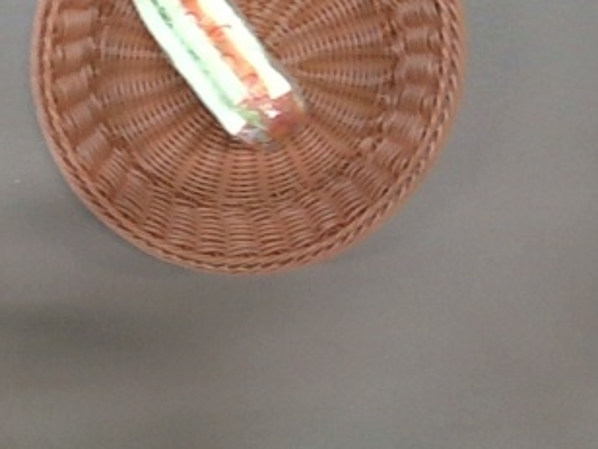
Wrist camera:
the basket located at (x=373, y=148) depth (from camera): 580 mm
